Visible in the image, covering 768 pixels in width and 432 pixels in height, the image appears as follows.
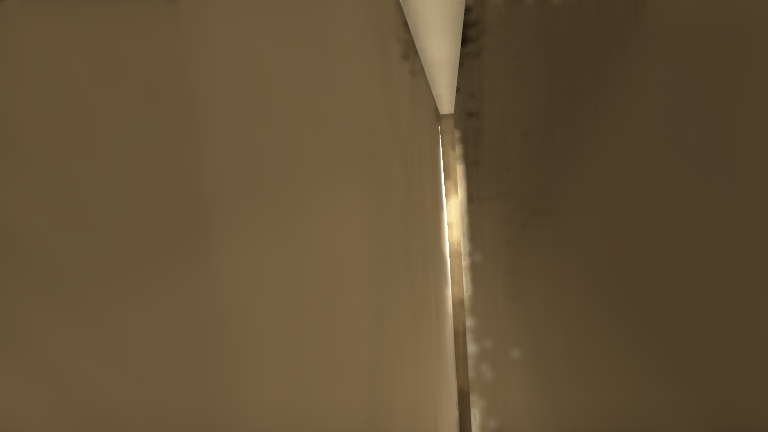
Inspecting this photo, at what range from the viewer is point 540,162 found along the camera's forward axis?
0.18 meters

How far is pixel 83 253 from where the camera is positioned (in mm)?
74

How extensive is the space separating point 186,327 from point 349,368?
6.11 inches

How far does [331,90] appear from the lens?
0.24 meters

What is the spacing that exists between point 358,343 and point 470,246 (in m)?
0.89

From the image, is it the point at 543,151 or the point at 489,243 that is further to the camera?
the point at 489,243

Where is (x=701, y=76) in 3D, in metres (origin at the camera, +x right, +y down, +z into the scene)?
(0.046, -0.020, 0.061)

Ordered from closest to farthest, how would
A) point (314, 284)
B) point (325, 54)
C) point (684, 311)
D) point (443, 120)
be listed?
point (684, 311) < point (314, 284) < point (325, 54) < point (443, 120)

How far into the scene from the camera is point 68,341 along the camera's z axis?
7.0cm

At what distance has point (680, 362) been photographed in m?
0.07

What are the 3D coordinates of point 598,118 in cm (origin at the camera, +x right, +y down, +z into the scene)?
(5.3, -2.4, 10.5)

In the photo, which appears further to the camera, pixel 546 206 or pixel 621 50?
pixel 546 206

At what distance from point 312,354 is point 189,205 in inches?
4.01

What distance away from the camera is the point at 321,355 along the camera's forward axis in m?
0.19

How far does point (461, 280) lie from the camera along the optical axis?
3.41m

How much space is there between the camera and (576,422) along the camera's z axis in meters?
0.14

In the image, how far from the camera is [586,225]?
4.70 inches

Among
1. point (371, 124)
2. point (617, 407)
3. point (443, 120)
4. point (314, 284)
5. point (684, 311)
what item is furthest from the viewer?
point (443, 120)

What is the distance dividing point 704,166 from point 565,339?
0.10 m

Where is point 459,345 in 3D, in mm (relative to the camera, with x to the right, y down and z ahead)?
(622, 1067, 3501)

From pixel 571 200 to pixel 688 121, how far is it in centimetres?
6.9

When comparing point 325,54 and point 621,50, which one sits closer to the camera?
point 621,50

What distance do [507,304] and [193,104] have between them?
282 mm
